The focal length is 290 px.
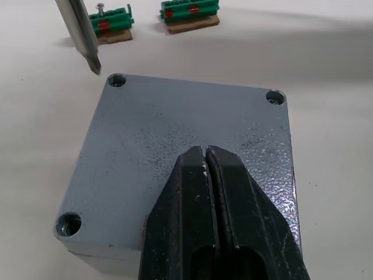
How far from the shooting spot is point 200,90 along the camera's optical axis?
123 millimetres

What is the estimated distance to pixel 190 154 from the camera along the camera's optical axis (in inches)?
3.63

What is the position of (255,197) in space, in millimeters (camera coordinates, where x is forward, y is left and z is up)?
(68, -16, -13)

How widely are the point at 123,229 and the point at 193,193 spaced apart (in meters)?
0.033

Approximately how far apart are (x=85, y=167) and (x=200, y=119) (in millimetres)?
46

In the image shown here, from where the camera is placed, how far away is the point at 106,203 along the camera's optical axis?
0.308ft

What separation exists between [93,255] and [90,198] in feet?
0.063

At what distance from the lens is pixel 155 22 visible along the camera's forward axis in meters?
0.226

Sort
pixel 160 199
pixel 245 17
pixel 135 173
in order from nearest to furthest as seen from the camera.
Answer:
pixel 160 199
pixel 135 173
pixel 245 17

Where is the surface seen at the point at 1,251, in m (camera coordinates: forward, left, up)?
(0.120, 0.079, -0.047)

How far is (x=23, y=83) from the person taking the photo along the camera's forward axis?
7.08 inches

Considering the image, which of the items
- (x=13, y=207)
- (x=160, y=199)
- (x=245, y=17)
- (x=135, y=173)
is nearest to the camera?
(x=160, y=199)

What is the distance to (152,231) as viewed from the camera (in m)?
0.062

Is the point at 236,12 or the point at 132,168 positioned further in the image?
the point at 236,12

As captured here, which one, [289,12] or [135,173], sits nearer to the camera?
[135,173]

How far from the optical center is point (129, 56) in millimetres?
202

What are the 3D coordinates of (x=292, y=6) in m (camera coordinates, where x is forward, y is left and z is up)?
(0.238, -0.086, 0.109)

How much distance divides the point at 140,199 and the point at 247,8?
0.200m

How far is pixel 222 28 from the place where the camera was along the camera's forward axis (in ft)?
0.729

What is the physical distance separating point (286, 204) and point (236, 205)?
0.038 meters

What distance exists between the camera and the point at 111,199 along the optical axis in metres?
0.095

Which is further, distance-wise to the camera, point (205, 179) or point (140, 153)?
point (140, 153)

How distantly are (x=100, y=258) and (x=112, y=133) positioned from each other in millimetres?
44
